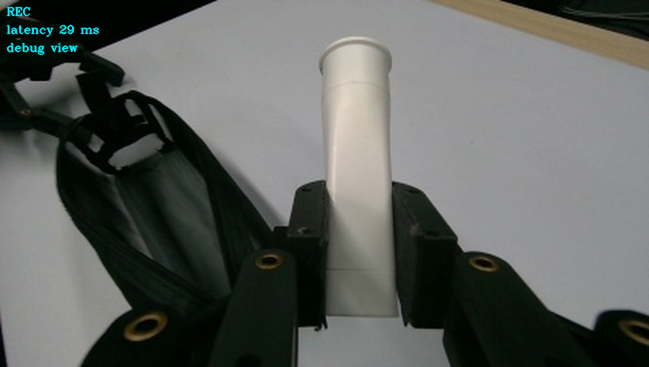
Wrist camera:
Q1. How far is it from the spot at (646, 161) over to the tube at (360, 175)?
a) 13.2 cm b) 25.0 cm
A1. b) 25.0 cm

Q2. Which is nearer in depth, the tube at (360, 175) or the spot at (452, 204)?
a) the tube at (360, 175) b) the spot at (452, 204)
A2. a) the tube at (360, 175)

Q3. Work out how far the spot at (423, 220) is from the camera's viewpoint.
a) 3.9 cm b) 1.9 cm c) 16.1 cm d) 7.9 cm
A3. d) 7.9 cm

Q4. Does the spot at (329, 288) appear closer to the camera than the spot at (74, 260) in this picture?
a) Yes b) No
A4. a) Yes

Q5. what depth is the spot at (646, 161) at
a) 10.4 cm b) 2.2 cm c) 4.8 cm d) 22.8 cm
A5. d) 22.8 cm

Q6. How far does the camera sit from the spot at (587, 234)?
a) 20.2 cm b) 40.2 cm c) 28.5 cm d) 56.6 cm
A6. a) 20.2 cm

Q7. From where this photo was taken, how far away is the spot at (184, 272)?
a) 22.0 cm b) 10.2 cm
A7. a) 22.0 cm

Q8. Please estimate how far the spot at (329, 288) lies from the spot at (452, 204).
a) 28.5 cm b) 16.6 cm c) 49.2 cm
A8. b) 16.6 cm

